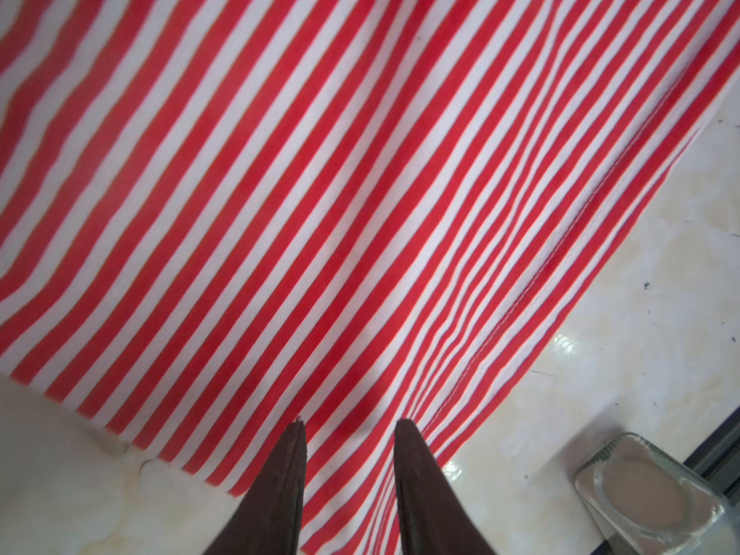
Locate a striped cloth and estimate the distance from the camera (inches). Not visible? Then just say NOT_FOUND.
x=283, y=192, 3.7 inches

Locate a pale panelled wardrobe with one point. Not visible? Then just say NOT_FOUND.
NOT_FOUND

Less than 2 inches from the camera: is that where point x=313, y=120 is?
No

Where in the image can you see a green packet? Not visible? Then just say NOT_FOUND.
NOT_FOUND

